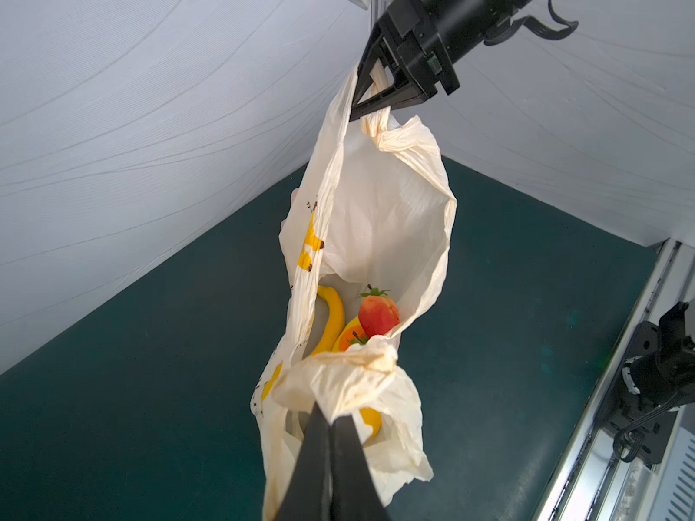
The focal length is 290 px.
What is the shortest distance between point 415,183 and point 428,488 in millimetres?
372

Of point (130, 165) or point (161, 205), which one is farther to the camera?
point (161, 205)

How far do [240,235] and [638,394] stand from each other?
2.373 feet

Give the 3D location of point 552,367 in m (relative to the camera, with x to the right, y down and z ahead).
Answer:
(0.315, 0.153, 0.472)

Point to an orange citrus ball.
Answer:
(349, 336)

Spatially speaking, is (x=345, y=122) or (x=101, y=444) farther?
(x=101, y=444)

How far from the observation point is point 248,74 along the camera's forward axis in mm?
538

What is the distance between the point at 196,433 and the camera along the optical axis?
0.442 metres

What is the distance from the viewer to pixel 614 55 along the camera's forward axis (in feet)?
1.575

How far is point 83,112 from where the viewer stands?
38.3 cm

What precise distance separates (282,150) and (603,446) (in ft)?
2.469

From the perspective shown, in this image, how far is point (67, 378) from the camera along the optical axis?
495mm

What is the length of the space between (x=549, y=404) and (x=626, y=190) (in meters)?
0.420

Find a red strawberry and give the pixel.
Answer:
(377, 314)

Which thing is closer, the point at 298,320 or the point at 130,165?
the point at 298,320

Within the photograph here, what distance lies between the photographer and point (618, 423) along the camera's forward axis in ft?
1.383

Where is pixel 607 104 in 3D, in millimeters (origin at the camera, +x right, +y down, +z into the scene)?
(444, -250, 522)

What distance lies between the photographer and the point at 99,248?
1.595 feet

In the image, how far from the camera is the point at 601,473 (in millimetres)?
400
